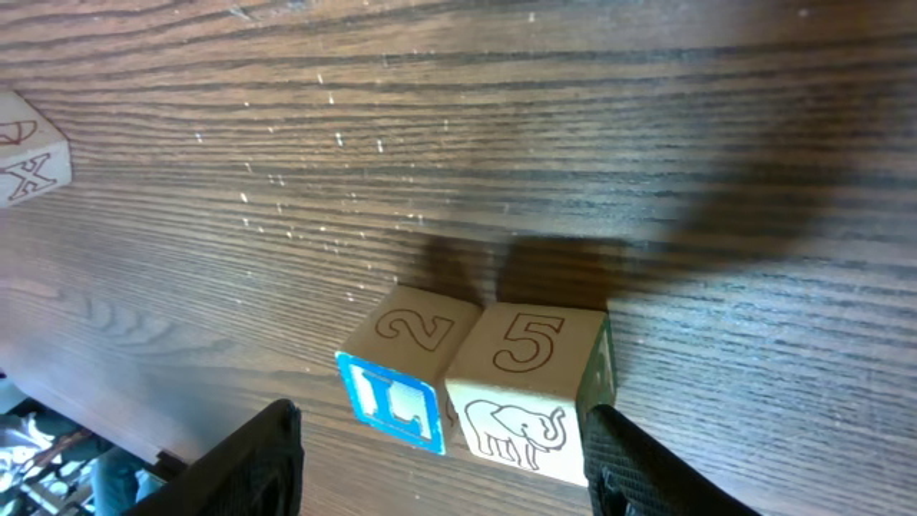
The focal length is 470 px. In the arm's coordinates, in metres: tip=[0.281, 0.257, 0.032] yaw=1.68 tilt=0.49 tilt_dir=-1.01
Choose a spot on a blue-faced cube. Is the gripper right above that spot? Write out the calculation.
Blue-faced cube: at (399, 350)
Where the gripper would land: (479, 379)
Offset right in the picture ≈ -0.024 m
Offset up in the picture ≈ -0.006 m, after correcting for the viewing angle (in raw pixels, the point is above the landing spot)
Picture right, in the arm's axes = (cos(yaw), sin(yaw)) = (cos(1.68), sin(1.68)) = (-0.109, 0.994)
Picture up, in the arm's axes = (-sin(yaw), cos(yaw)) = (-0.994, -0.109)
Move = offset right × picture right + offset up × picture up = -0.024 × (-0.109, 0.994) + (-0.006) × (-0.994, -0.109) = (0.009, -0.023) m
Goal = tip + move = (0.281, 0.257) + (0.009, -0.023) = (0.290, 0.234) m
Distance to move = √(0.009² + (-0.023)²) = 0.025 m
Lined up (within 0.02 m)? 0.025 ≥ 0.02, so no
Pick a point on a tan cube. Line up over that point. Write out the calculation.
Tan cube: at (533, 366)
Where the gripper would land: (479, 379)
Offset right in the picture ≈ 0.010 m
Offset up in the picture ≈ 0.004 m
Picture right, in the arm's axes = (cos(yaw), sin(yaw)) = (cos(1.68), sin(1.68)) = (-0.109, 0.994)
Picture up, in the arm's axes = (-sin(yaw), cos(yaw)) = (-0.994, -0.109)
Move = offset right × picture right + offset up × picture up = 0.010 × (-0.109, 0.994) + 0.004 × (-0.994, -0.109) = (-0.005, 0.010) m
Goal = tip + move = (0.281, 0.257) + (-0.005, 0.010) = (0.276, 0.267) m
Distance to move = √((-0.005)² + 0.010²) = 0.011 m
Lined up before the move (within 0.02 m)? 0.011 < 0.02, so yes
